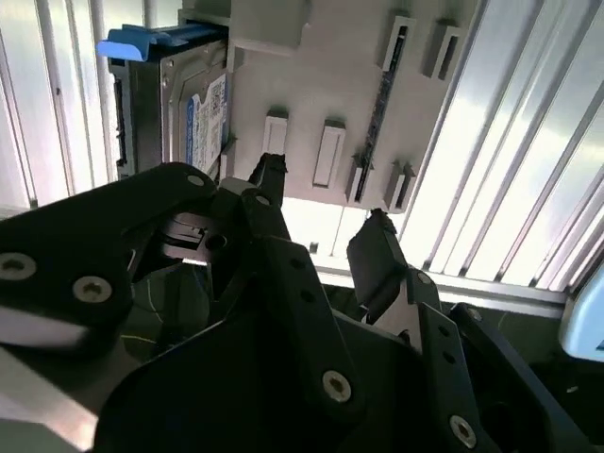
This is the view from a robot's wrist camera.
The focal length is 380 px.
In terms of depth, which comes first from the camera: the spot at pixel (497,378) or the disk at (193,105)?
The spot at pixel (497,378).

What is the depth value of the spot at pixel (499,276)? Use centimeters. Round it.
39 cm.

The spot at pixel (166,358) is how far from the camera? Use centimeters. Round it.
6 cm.

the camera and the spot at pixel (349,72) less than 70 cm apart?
Yes.

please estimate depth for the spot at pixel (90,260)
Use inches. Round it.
3 in.

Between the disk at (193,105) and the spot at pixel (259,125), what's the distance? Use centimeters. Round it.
11 cm.

